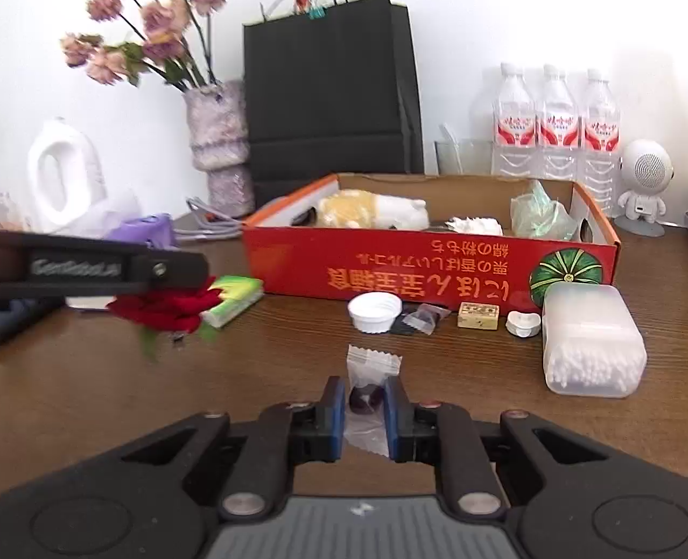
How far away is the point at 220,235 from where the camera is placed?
1.885 ft

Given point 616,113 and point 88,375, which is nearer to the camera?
point 88,375

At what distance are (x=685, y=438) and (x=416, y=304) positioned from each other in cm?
23.2

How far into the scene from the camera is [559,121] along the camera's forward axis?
45.2 cm

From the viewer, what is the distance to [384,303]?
0.318 metres

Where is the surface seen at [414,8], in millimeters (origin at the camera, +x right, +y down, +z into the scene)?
(101, -413, 503)

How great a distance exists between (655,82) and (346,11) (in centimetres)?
45.7

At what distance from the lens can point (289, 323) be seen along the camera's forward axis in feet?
1.096

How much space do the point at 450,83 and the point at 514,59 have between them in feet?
0.350

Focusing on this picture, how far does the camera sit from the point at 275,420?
0.087m

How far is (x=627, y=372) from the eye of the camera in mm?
192

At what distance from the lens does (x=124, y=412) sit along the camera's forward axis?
24.6cm

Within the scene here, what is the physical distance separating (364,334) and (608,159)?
42.4 cm

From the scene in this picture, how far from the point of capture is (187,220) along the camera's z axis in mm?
712

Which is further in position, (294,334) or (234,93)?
(234,93)

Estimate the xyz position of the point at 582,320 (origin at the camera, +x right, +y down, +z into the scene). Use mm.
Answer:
(147, 25, 216)

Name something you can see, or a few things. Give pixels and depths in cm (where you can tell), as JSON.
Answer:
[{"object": "rose", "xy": [168, 307]}, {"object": "brown wooden table", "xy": [266, 371], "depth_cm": 27.8}]

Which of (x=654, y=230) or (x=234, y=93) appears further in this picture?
(x=234, y=93)
